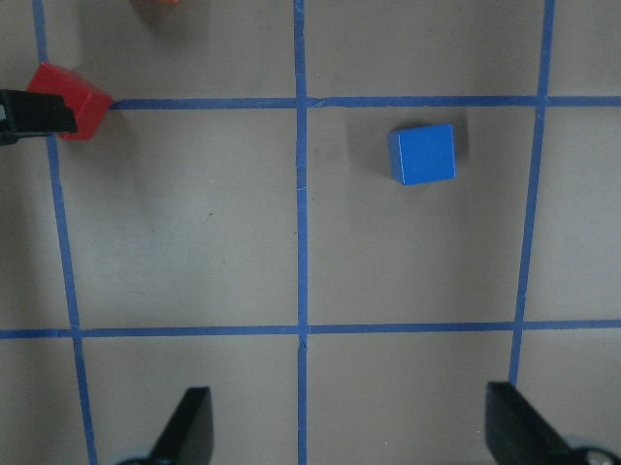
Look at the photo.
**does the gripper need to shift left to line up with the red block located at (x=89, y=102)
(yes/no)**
yes

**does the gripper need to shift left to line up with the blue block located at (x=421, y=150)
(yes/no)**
no

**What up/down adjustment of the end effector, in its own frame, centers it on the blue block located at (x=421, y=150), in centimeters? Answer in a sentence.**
Viewed through the wrist-mounted camera, the blue block located at (x=421, y=150) is displaced vertically from the gripper's boresight by 10.9 cm up.

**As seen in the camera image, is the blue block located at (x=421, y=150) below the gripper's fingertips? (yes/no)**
No.

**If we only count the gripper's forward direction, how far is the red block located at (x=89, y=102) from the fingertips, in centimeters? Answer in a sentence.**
Ignoring sideways offset, the red block located at (x=89, y=102) is ahead of the fingertips along the approach axis by 25.1 cm.

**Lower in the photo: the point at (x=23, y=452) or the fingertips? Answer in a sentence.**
In the photo, the point at (x=23, y=452) appears lower than the fingertips.

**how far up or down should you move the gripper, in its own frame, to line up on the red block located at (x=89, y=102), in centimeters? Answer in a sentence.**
In the end effector's frame, the red block located at (x=89, y=102)'s up/down displacement from the approach line is 15.1 cm up.

